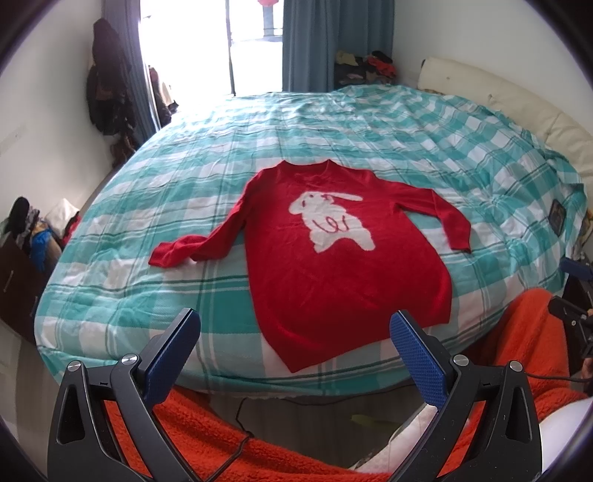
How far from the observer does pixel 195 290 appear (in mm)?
328

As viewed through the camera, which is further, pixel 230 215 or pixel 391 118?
pixel 391 118

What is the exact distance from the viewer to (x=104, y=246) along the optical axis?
16.57 inches

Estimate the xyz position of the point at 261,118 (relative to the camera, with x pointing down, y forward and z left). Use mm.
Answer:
(-600, 952, 153)

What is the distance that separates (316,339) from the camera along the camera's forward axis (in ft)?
0.941

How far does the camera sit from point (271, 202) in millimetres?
482

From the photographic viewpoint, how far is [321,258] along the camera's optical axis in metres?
0.365

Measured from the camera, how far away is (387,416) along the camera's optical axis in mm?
548

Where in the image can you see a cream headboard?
[519, 107]

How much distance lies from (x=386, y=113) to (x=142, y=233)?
133.1cm

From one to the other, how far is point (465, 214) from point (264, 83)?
103.05 inches

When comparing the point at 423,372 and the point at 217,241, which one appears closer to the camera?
the point at 423,372

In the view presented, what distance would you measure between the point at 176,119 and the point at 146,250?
3.733 ft

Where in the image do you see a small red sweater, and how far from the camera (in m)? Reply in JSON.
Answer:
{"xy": [334, 267], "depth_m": 0.354}

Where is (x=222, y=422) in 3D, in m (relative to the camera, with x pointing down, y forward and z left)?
(0.206, 0.198, 0.083)

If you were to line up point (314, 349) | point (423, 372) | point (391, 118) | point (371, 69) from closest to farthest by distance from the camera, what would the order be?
point (423, 372) < point (314, 349) < point (391, 118) < point (371, 69)

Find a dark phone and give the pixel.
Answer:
(557,217)

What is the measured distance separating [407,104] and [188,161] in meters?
1.245

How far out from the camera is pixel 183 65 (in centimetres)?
205.6

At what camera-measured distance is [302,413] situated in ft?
1.915
